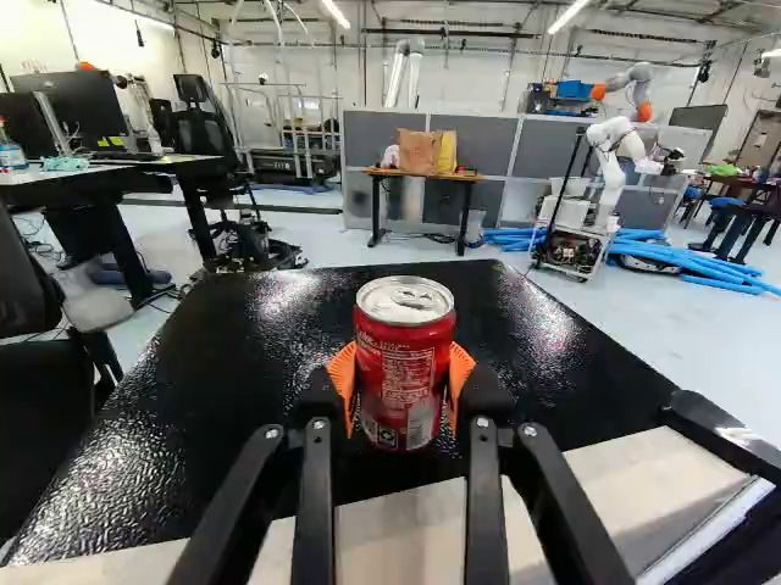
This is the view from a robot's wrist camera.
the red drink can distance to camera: 0.15 metres
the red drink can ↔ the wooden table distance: 2.51 metres
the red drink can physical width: 0.05 metres
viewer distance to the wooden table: 2.37 metres
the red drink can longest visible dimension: 0.11 metres
